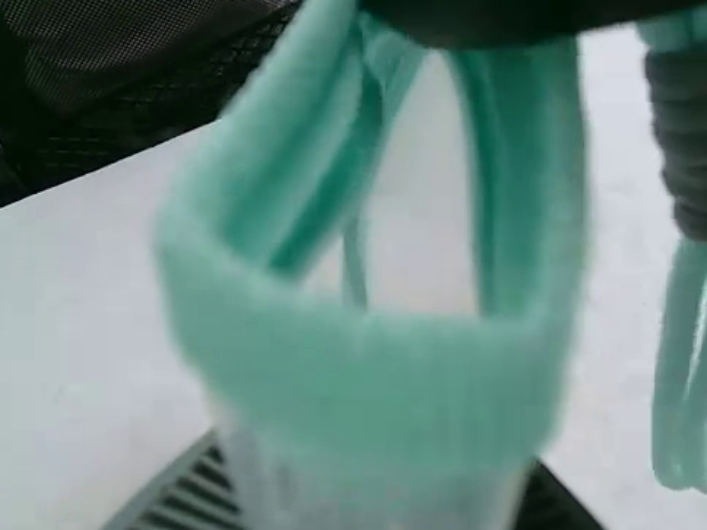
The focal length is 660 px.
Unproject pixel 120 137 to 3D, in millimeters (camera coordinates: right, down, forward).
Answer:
(-269, -147, 775)

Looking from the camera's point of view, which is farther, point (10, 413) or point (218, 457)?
point (10, 413)

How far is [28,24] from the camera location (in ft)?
2.81

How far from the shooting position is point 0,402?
1.116ft

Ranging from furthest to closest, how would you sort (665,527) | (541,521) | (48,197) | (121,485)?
(48,197), (121,485), (665,527), (541,521)

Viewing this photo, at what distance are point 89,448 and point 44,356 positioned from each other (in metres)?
0.07

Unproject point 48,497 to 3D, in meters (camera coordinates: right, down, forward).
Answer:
(-0.130, 0.099, 0.294)

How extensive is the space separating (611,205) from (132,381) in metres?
0.26

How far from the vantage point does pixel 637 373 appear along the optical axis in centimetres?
27.1

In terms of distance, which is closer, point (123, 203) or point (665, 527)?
point (665, 527)

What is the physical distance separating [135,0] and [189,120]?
0.20 metres

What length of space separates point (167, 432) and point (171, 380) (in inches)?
1.15

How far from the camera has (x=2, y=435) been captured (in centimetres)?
32.4

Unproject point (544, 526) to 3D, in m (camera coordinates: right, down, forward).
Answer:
(0.022, 0.031, 0.078)

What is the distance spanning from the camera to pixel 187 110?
2.584 feet

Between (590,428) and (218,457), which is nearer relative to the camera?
(218,457)

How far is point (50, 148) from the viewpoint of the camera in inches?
29.88

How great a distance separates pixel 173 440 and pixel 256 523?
0.783 feet

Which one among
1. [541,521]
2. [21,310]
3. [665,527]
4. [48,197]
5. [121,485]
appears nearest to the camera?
[541,521]

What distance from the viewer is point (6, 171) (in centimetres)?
76.8

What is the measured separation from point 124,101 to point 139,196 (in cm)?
37.3

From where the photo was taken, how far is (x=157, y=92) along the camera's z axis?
30.56 inches

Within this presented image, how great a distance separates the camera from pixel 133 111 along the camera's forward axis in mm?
774
